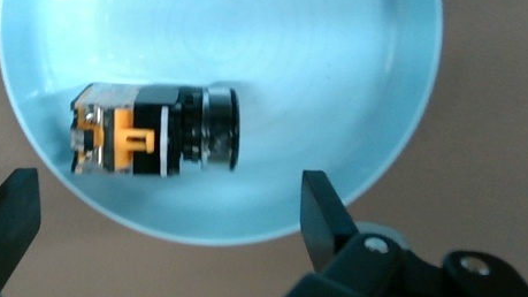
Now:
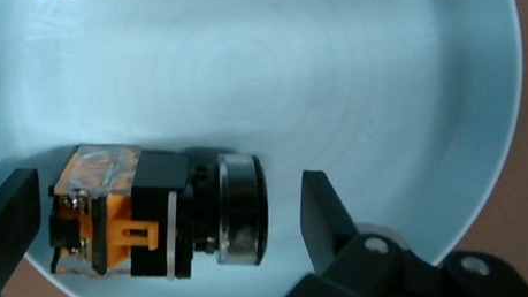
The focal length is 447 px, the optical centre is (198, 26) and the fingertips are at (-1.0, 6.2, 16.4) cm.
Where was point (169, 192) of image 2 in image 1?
[162, 106]
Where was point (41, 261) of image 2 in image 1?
[64, 166]
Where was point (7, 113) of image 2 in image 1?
[36, 57]
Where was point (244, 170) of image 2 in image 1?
[222, 98]
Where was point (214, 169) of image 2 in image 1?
[199, 97]
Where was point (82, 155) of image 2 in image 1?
[95, 88]
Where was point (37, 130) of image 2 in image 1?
[60, 72]
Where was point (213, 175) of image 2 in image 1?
[198, 101]
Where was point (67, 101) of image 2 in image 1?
[83, 49]
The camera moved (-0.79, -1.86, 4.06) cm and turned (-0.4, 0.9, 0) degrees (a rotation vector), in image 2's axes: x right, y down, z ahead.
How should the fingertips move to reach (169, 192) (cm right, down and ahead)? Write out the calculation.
Match in image 1: (162, 106)
Lens distortion: small
With the camera's turn undone = (162, 106) rotated by (0.4, -0.9, 0) degrees = (155, 103)
Disparity in y = 103 - 192 = -89 px
Pixels from centre = 103 - 26 = 77 px
Depth = (focal length * move down - pixels from centre * move ahead) / disparity = (447 * (-1.86) - 77 * 4.06) / (-89) = (-831.42 - 312.62) / (-89) = -1144.04 / (-89) = 12.9 cm
Right of the camera = (x - centre x) * depth / focal length = (169 - 198) * 12.9 / 447 = -0.8 cm
Down from the camera = (y - centre y) * depth / focal length = (192 - 26) * 12.9 / 447 = 4.8 cm
Offset = (right, down, depth) - fingertips = (-0.8, 4.8, 12.9) - (-1.0, 6.2, 16.4) = (0.2, -1.4, -3.5) cm
If I closed now, would that point be between the fingertips? maybe
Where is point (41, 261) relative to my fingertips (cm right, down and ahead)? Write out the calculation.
Match in image 1: (64, 166)
Lens distortion: small
With the camera's turn undone = (64, 166) rotated by (0.4, -0.9, 0) degrees = (57, 163)
Disparity in y = 163 - 261 = -98 px
Pixels from centre = 163 - 26 = 137 px
Depth = (focal length * move down - pixels from centre * move ahead) / disparity = (447 * (-1.86) - 137 * 4.06) / (-98) = (-831.42 - 556.22) / (-98) = -1387.64 / (-98) = 14.2 cm
Right of the camera = (x - centre x) * depth / focal length = (41 - 198) * 14.2 / 447 = -5.0 cm
Down from the camera = (y - centre y) * depth / focal length = (261 - 26) * 14.2 / 447 = 7.5 cm
Offset = (right, down, depth) - fingertips = (-5.0, 7.5, 14.2) - (-1.0, 6.2, 16.4) = (-4.0, 1.3, -2.2) cm
If I closed now, would that point be between the fingertips? maybe
